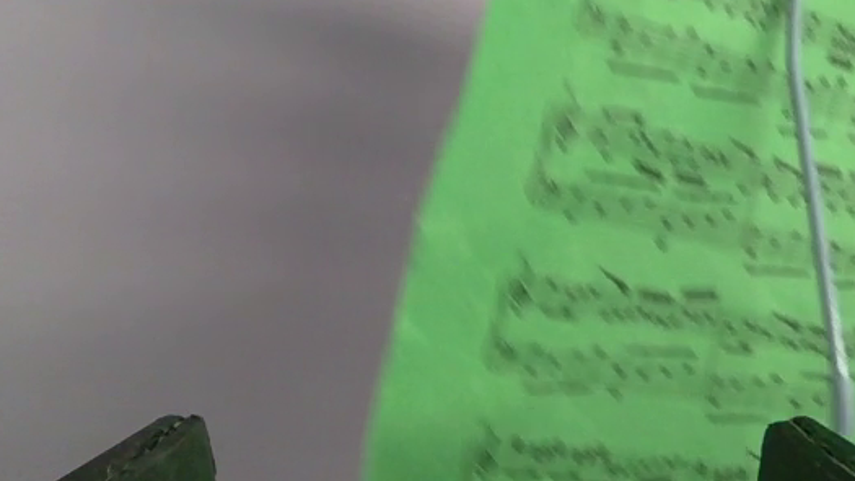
(1) How much do the fingers need to go left or right to get in line with the page at (608,346)? Give it in m.
Solution: 0.030 m to the right
(2) Report the distance the page at (608,346) lies ahead of the fingertips along the gripper's heading. Give it in m.
Solution: 0.072 m
